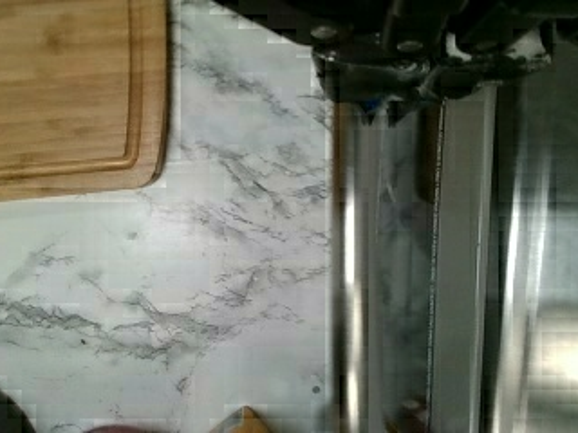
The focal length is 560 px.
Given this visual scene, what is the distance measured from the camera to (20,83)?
1.284 ft

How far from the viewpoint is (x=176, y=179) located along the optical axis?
420 millimetres

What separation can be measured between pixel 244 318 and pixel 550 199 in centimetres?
26.2

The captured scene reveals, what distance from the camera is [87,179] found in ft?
1.310

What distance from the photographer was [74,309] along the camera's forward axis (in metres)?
0.425

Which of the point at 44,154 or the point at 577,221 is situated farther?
the point at 44,154

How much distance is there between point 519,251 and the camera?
0.762ft

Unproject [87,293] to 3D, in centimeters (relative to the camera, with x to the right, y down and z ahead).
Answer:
(-15.3, 5.8, 42.4)

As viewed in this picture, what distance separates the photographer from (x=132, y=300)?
1.400ft

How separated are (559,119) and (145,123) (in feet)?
0.898

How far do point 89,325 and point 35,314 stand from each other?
0.136 ft

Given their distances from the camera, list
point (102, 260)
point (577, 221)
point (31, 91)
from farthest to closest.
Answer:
point (102, 260), point (31, 91), point (577, 221)

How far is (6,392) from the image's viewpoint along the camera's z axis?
0.428 metres

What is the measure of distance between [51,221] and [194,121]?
13.1 cm

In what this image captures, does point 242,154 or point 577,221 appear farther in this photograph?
point 242,154

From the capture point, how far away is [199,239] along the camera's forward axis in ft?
1.395

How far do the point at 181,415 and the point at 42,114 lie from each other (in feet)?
0.818

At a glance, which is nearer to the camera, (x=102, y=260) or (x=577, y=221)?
(x=577, y=221)

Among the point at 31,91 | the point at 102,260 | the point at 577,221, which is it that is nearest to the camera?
the point at 577,221

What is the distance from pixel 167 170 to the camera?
1.375 ft

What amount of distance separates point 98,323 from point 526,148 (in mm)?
333

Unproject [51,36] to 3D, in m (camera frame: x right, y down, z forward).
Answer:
(-0.167, -0.126, 0.390)

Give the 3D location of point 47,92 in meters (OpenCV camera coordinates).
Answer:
(-0.170, -0.087, 0.392)
